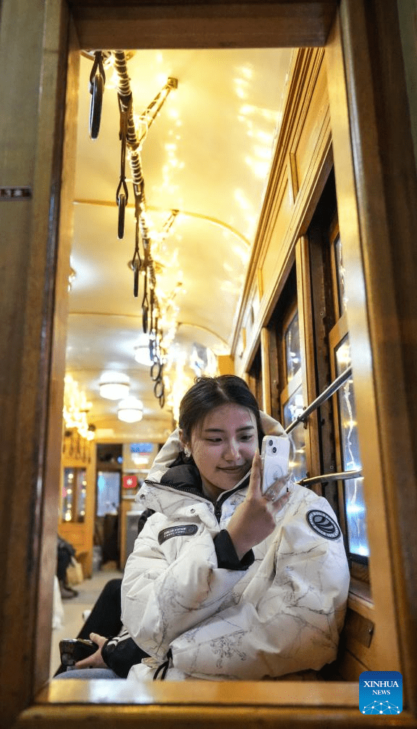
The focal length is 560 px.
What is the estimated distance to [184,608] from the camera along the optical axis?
114 cm

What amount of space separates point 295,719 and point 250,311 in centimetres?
365

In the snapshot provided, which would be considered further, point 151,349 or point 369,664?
point 151,349

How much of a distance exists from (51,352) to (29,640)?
0.39 metres

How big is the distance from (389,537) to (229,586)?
0.50m

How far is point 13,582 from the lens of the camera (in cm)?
73

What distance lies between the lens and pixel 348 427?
183cm

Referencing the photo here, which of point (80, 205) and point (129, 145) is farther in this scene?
point (80, 205)

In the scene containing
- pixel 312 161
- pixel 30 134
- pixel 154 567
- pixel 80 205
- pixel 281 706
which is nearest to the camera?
pixel 281 706

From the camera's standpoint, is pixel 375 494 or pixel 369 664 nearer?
pixel 375 494

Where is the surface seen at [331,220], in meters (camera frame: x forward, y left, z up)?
(2.06, -0.45, 0.52)

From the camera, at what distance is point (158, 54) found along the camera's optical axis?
2.71 meters

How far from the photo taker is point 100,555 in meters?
14.5

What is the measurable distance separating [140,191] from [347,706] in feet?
9.63

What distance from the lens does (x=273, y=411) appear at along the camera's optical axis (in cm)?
335

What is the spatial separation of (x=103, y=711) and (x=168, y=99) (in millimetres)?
2946

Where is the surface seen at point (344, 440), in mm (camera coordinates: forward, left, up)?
(1879, -452, -252)

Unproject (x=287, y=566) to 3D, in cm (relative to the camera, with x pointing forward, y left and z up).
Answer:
(123, -17, -44)

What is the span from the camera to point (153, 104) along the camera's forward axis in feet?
9.91

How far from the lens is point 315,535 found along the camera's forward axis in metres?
1.26

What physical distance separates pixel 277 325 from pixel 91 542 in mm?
11024

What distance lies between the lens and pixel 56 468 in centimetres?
84

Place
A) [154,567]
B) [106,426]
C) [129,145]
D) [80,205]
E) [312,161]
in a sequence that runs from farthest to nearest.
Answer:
[106,426]
[80,205]
[129,145]
[312,161]
[154,567]
